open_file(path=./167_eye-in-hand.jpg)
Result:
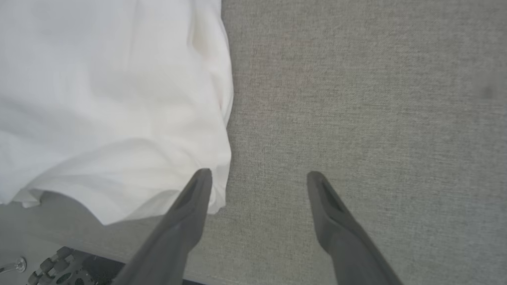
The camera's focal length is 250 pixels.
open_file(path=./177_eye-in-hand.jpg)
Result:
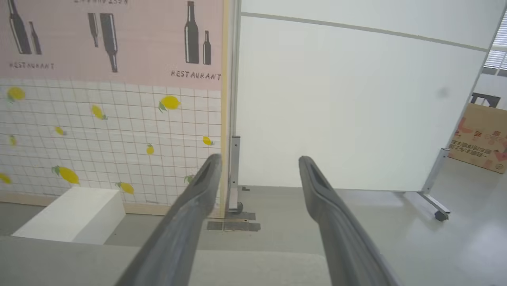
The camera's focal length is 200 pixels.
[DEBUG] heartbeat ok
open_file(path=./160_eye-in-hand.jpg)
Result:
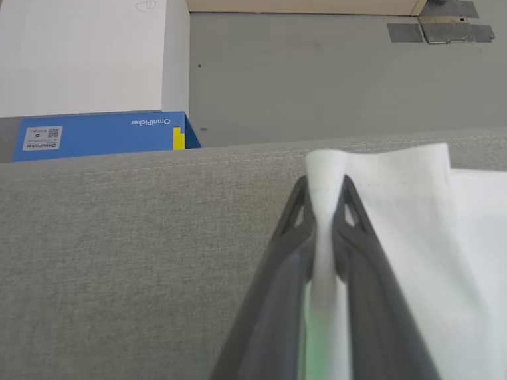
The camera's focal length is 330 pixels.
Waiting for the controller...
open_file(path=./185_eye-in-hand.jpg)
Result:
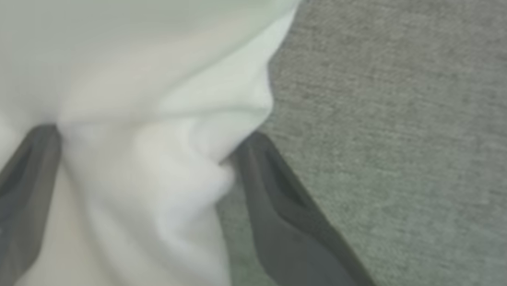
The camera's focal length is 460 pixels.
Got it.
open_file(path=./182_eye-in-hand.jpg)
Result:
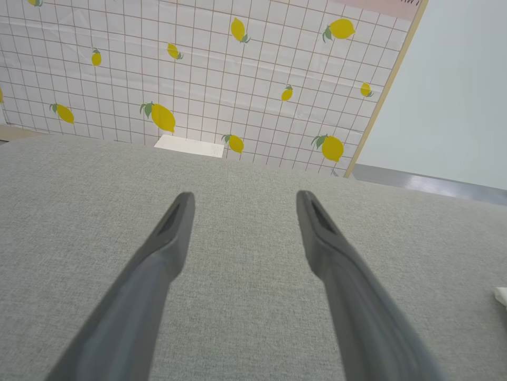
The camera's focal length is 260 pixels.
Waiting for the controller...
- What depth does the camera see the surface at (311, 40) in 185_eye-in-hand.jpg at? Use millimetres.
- approx. 107 mm
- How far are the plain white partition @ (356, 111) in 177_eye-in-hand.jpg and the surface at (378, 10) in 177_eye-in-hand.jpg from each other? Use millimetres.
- approx. 394 mm
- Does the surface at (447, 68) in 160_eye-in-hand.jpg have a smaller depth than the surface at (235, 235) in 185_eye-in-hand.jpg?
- no
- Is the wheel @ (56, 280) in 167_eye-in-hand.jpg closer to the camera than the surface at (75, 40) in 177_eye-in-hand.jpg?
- yes
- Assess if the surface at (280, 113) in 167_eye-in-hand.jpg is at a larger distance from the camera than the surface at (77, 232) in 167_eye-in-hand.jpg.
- no
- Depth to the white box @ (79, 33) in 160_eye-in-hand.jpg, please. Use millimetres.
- approx. 440 mm
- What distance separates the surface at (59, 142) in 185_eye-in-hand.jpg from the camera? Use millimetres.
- approx. 99 mm
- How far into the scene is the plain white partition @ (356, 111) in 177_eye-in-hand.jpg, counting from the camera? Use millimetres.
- approx. 879 mm
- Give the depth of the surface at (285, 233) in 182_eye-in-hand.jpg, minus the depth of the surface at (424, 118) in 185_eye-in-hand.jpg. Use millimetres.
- 160 mm
